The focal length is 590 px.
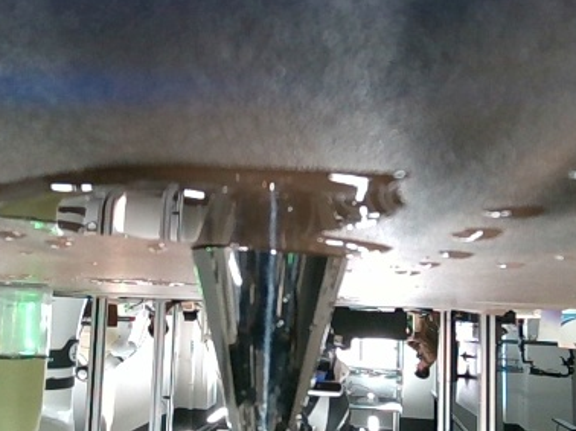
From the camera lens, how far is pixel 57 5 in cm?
3.3

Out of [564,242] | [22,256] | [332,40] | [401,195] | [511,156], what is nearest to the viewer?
[332,40]

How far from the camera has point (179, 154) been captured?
0.204ft

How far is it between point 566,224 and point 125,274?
0.271 m

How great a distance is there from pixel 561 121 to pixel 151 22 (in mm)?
34

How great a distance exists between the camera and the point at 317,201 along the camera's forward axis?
0.283 feet

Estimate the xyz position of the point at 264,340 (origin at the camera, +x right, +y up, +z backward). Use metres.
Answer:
(-0.006, -0.030, -0.141)

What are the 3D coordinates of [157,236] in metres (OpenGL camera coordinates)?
(-0.029, -0.005, -0.130)

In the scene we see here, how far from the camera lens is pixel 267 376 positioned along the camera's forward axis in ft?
0.465

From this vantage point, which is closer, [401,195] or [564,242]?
[401,195]

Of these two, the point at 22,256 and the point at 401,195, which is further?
the point at 22,256

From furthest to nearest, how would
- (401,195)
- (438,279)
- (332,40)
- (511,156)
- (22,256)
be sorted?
(438,279)
(22,256)
(401,195)
(511,156)
(332,40)

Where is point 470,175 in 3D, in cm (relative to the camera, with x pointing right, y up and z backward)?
(2.1, 0.4, -6.9)

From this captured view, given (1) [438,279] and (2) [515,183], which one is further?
(1) [438,279]

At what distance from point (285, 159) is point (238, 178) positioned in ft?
0.039

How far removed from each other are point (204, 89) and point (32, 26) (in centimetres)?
1.3

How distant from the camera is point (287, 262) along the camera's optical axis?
142 millimetres

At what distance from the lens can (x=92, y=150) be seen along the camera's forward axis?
6.1 cm

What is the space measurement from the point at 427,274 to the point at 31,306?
1.888ft

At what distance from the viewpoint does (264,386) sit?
0.465ft

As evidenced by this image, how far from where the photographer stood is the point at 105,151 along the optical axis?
0.202ft

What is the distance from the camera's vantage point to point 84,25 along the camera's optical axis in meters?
0.035

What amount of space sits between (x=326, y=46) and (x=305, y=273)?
4.32 inches
